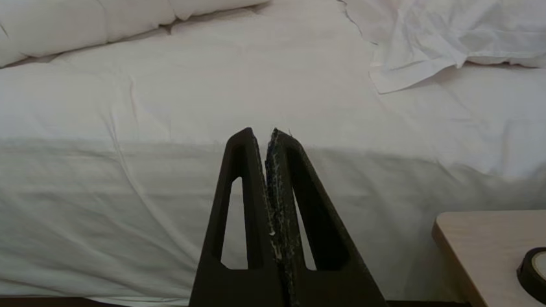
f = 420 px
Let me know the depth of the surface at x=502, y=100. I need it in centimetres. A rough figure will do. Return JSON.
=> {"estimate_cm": 51}
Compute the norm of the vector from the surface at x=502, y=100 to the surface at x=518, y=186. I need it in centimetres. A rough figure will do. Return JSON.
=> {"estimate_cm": 10}
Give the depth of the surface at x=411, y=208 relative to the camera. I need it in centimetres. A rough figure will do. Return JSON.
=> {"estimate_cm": 48}
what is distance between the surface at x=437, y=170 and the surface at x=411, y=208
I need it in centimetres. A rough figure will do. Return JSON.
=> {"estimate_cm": 5}
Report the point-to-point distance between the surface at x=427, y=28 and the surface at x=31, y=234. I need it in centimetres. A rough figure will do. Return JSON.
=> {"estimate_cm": 53}
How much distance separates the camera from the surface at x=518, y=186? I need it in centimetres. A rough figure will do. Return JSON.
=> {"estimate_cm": 48}
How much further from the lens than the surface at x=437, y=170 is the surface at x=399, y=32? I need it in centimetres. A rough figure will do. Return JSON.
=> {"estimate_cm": 9}
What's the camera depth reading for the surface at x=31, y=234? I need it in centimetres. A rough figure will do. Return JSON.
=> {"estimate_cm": 47}
